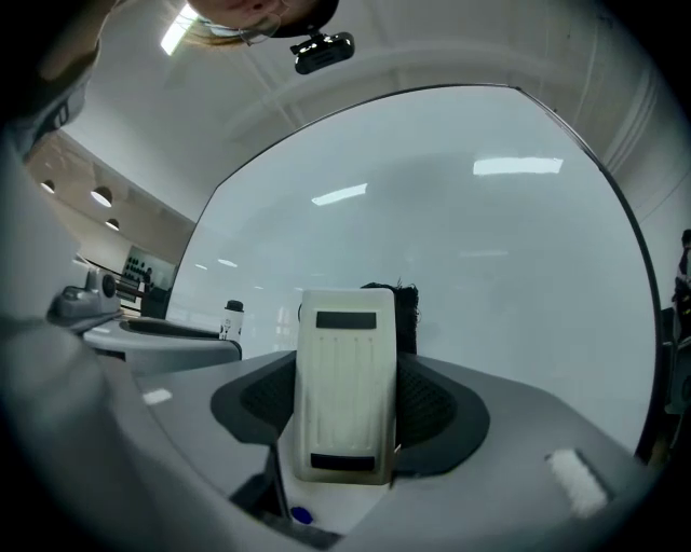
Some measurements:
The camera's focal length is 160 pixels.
1. What's the camera's distance to the point at (x=341, y=350)? Roughly is fine.
3 in
2. So how far away from us is the point at (x=337, y=361) in this picture? Roughly is fine.
3 in
